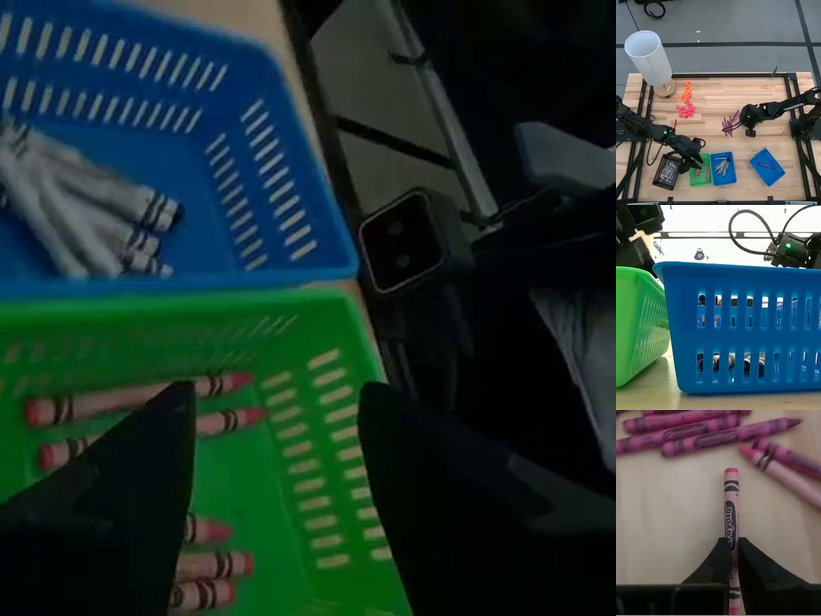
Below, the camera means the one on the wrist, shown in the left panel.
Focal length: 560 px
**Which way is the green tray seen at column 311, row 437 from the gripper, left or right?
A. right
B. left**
A. right

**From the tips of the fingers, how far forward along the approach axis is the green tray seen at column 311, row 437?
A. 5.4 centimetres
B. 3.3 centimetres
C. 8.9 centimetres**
C. 8.9 centimetres

